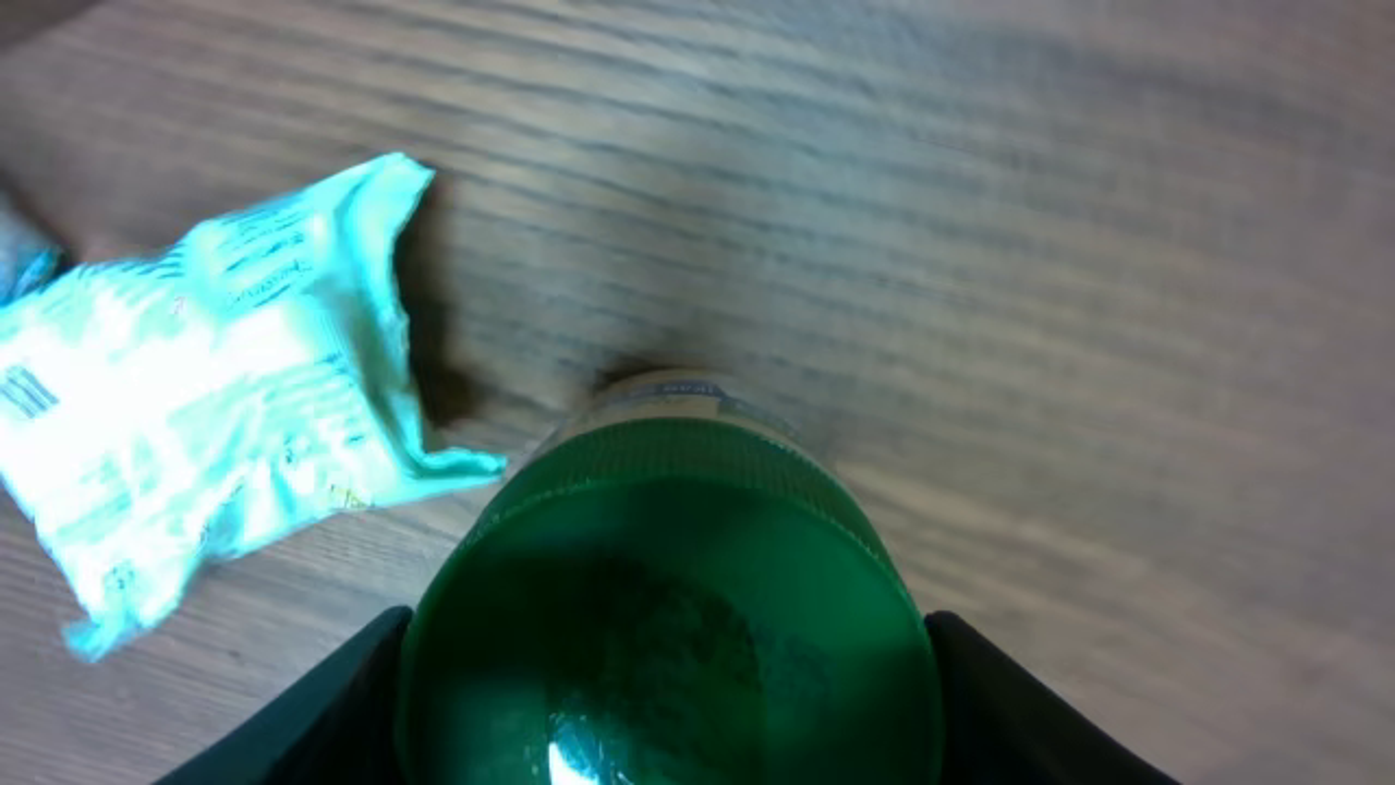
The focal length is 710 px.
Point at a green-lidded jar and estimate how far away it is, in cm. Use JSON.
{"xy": [665, 633], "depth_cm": 7.4}
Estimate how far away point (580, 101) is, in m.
0.163
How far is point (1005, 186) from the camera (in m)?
0.169
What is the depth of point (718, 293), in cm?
17.2
